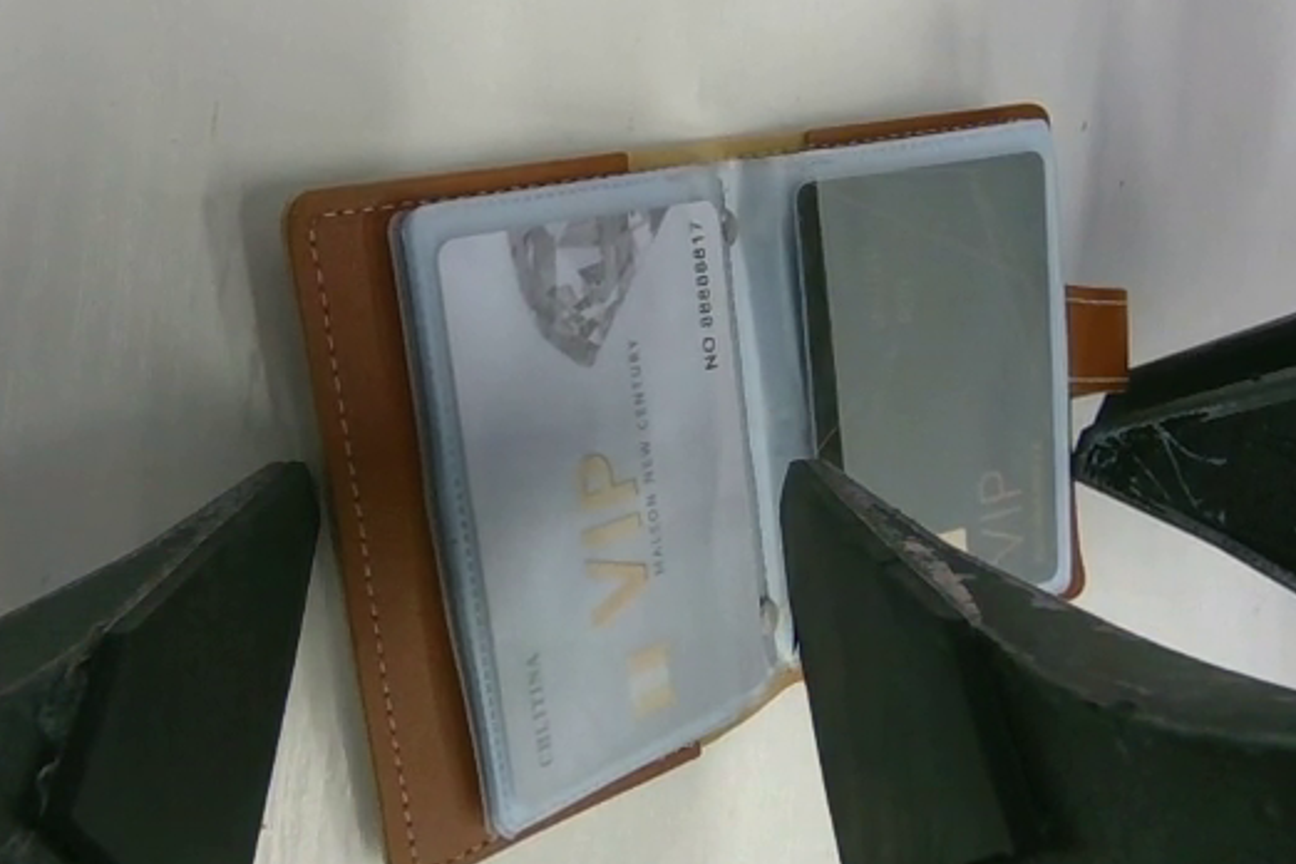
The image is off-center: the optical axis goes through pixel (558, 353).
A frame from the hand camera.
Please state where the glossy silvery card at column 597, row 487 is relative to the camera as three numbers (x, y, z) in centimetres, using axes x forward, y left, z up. (16.2, -0.6, -2.0)
